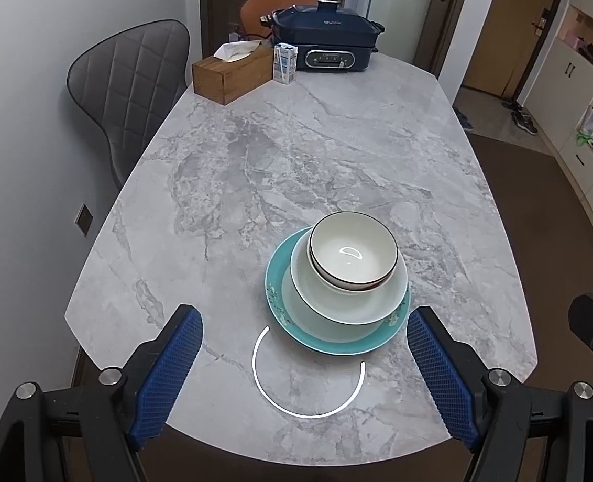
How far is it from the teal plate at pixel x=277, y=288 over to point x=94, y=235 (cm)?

about 102.3 cm

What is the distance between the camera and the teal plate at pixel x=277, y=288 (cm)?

about 44.2 cm

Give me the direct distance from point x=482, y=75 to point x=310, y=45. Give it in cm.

about 277.8 cm

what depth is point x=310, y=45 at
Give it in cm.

about 80.0 cm

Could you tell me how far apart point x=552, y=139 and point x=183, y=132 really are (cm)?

about 313.6 cm

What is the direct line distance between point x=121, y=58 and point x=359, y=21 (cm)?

about 74.2 cm

